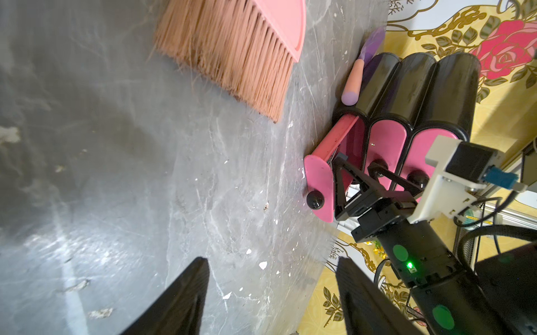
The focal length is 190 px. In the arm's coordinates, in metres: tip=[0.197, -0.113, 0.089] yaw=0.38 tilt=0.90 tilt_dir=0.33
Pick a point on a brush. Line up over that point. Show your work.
Brush: at (232, 49)
Going straight down, the gripper lands at: (181, 198)
Offset right in the picture ≈ 0.052 m
Offset up in the picture ≈ 0.091 m
Picture right, in the arm's axes = (cos(yaw), sin(yaw)) = (cos(0.38), sin(0.38)) = (0.929, 0.371)
Picture up, in the arm's axes = (-sin(yaw), cos(yaw)) = (-0.371, 0.929)
Move = offset right · picture right + offset up · picture up = 0.052 · (0.929, 0.371) + 0.091 · (-0.371, 0.929) = (0.015, 0.104) m
New position = tip + move = (0.197, -0.113) + (0.015, 0.104) = (0.212, -0.009) m
Length of the move = √(0.015² + 0.104²) = 0.105 m
Lined up before the move (within 0.02 m)? 0.105 ≥ 0.02, so no
